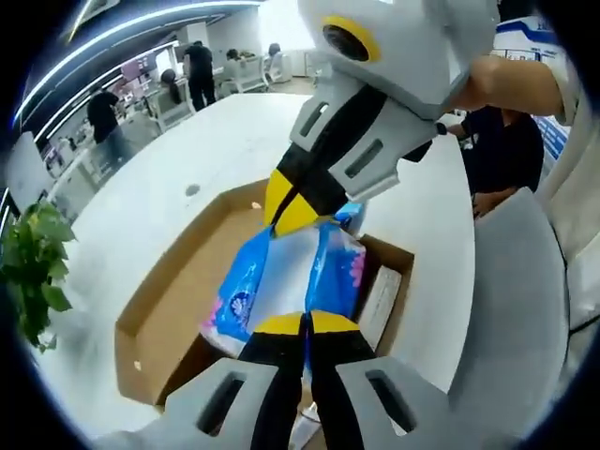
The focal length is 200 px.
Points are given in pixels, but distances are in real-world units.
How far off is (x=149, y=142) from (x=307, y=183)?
3050mm

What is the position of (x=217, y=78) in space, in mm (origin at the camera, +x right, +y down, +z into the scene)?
(-1486, -2409, 2385)

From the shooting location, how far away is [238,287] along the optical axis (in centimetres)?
12.5

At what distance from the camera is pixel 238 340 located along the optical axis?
0.109 meters

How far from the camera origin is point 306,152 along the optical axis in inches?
4.76

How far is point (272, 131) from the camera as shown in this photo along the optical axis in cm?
54.8

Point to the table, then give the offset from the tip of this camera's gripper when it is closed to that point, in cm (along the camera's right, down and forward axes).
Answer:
(216, 141), offset (-28.7, -31.1, 41.8)

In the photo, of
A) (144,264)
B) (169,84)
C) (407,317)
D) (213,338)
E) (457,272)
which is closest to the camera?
(213,338)

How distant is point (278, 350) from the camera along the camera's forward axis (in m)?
0.067

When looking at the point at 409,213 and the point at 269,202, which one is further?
the point at 409,213

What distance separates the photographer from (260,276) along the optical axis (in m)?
0.129

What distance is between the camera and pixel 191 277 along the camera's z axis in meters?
0.251

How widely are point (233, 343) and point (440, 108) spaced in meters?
0.177

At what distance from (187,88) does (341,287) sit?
2.640m

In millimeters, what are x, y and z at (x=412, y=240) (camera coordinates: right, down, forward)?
(178, 29, 301)

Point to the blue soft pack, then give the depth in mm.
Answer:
(280,277), 138 mm

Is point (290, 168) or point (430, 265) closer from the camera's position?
point (290, 168)

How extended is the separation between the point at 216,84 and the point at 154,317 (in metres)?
3.547

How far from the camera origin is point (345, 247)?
156mm
